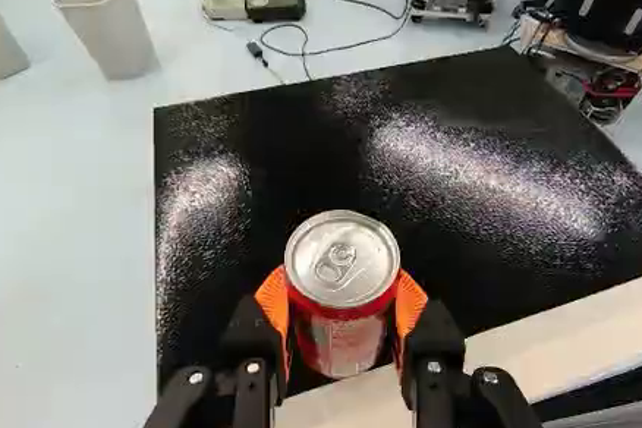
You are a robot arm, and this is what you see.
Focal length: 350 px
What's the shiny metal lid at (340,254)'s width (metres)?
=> 0.056 metres
